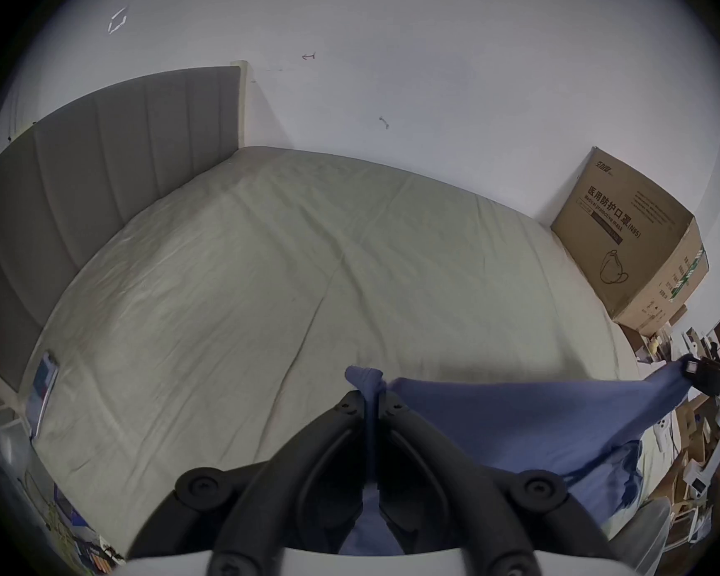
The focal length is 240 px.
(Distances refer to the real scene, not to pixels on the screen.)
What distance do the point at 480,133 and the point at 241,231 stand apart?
0.904 m

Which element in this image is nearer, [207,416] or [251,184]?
[207,416]

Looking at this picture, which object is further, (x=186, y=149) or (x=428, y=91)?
(x=428, y=91)

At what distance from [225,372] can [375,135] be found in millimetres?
913

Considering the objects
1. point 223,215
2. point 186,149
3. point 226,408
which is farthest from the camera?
point 186,149

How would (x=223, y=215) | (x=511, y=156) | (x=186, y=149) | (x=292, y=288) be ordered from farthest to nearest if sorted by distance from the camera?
(x=511, y=156), (x=186, y=149), (x=223, y=215), (x=292, y=288)

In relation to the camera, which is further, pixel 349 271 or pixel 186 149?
pixel 186 149

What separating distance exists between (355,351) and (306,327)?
7.1 cm

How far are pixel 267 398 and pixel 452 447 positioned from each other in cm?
22.6

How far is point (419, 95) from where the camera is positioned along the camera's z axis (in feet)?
2.160

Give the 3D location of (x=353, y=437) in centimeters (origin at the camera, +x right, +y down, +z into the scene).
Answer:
(-0.3, 5.5, 7.6)

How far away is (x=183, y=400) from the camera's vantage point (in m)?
0.202

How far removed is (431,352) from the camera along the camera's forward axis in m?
0.307

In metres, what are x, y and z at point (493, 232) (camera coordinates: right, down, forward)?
(0.405, -0.173, 0.630)

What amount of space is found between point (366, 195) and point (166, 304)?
526mm

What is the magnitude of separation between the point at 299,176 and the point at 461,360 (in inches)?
24.96

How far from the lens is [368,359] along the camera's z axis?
11.27 inches

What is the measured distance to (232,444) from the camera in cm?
18.6

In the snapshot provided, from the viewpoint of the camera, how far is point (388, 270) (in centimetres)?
40.7

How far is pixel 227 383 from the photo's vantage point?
0.230m

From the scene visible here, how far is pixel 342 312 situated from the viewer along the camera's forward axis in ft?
1.077

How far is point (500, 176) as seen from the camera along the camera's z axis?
32.28 inches

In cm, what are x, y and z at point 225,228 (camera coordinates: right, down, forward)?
(-26.8, -11.8, 41.4)
